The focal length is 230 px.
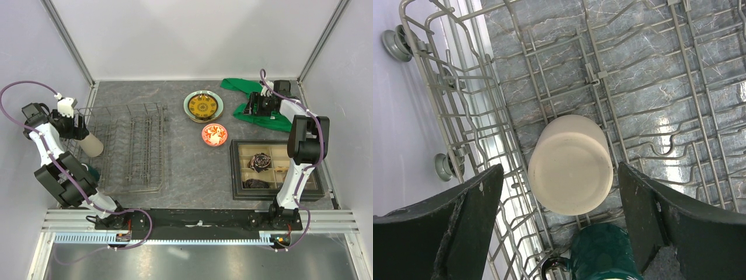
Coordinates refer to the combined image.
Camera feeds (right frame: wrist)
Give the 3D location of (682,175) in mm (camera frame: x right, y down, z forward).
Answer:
(157, 46, 297)

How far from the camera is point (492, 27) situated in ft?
0.928

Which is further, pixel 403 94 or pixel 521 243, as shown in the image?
pixel 521 243

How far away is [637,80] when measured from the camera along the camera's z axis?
0.939 feet

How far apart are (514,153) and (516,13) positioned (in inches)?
6.92

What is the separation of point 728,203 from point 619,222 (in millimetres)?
146

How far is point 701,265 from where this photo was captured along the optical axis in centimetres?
6.4

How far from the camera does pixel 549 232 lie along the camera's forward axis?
1.000ft

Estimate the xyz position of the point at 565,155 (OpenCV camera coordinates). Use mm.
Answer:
(2, 10, 157)

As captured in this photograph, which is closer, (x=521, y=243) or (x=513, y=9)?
(x=513, y=9)

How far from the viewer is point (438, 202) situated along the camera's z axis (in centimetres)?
8.5

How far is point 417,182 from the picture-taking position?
0.203 meters

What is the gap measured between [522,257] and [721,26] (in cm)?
39.1

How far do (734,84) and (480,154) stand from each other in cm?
32.4

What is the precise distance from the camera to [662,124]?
291 millimetres

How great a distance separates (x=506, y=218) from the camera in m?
0.302

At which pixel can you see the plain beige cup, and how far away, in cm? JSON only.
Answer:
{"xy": [571, 165], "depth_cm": 15.7}

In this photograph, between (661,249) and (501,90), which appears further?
(501,90)
